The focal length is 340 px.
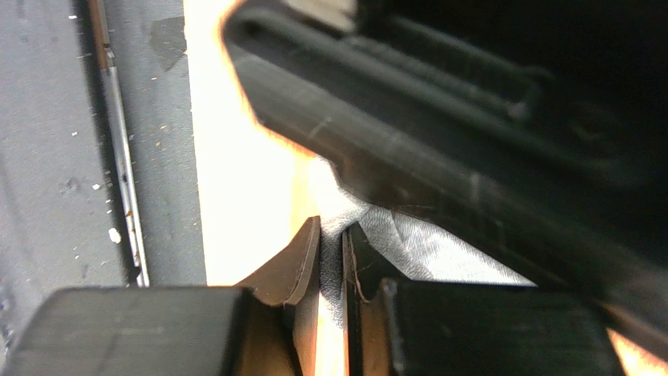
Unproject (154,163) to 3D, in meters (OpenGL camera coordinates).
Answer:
(-0.087, 0.011, -0.165)

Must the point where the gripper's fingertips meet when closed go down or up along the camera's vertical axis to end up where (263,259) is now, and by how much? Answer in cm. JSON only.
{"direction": "down", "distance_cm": 2.0}

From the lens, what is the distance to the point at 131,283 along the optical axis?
171mm

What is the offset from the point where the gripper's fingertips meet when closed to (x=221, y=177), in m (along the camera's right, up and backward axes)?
(-0.049, 0.021, -0.004)

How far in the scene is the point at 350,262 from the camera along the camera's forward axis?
9.5 centimetres

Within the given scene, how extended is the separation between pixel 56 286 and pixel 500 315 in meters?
0.204

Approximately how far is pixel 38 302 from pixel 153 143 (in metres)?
0.099

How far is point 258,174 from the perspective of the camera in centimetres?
15.4

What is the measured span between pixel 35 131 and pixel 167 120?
0.050m

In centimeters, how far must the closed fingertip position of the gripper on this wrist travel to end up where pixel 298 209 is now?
2.0

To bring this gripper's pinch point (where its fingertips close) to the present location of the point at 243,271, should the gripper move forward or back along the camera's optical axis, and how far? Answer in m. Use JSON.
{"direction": "forward", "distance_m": 0.023}

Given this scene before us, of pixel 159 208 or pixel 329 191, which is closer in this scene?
pixel 329 191

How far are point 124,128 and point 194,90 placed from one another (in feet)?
0.158

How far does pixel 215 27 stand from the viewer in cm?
12.8

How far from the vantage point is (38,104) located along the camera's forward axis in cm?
13.3

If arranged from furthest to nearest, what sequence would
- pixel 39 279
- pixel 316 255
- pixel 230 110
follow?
pixel 39 279 → pixel 230 110 → pixel 316 255

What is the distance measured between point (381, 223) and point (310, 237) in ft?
0.133

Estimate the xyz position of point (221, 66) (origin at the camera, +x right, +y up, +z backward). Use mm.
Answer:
(-43, 48, -134)

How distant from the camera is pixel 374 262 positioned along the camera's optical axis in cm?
9.3

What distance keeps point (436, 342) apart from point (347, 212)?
10.3 centimetres

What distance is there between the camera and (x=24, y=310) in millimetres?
166

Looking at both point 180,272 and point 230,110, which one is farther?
point 180,272

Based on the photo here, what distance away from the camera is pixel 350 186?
0.317 ft

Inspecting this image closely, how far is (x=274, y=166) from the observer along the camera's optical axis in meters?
0.154

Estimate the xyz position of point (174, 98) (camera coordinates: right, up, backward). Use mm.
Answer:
(-71, 40, -153)

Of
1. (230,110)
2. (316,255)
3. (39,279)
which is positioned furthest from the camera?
(39,279)

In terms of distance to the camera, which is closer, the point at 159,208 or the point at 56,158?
the point at 56,158
